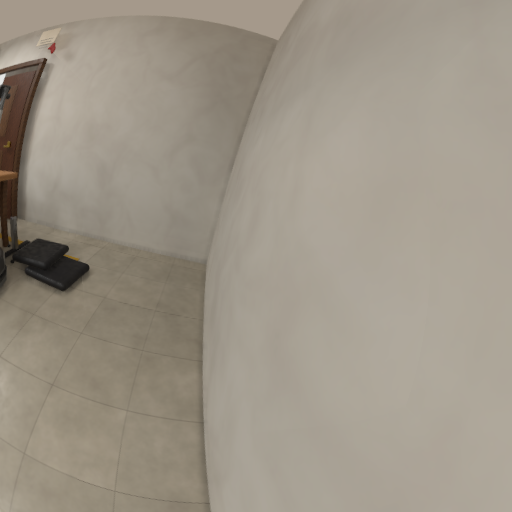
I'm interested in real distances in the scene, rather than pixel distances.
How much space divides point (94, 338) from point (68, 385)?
0.41 metres

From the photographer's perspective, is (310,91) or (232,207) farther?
(232,207)

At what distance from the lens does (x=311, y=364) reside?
0.868 feet

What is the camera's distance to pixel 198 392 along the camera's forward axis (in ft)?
3.52

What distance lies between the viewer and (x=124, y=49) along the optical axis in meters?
1.47

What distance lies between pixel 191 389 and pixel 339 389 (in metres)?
1.17

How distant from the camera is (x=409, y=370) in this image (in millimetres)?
132

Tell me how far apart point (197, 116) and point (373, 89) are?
2.36 meters

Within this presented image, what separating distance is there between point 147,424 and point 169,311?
0.98 m

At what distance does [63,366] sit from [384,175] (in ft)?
5.07

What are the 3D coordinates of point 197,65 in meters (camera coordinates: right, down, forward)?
(-0.656, -2.135, 1.780)

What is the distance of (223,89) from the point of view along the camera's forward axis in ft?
6.42

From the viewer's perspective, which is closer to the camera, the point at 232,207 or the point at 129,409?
the point at 129,409

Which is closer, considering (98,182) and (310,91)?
(310,91)

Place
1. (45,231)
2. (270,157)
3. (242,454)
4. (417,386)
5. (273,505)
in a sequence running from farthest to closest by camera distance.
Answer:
(45,231) → (270,157) → (242,454) → (273,505) → (417,386)

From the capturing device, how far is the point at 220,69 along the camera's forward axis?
1848 mm

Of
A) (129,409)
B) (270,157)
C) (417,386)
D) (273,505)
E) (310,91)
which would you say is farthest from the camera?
(129,409)

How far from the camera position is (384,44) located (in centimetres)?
19.2

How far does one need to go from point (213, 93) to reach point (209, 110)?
21.5 cm

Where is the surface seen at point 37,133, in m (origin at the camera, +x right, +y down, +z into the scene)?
(-2.889, -1.620, 1.568)

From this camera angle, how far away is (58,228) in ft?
7.00

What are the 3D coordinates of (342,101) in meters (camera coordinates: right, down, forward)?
(0.156, -0.279, 0.312)

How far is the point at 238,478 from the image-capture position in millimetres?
351
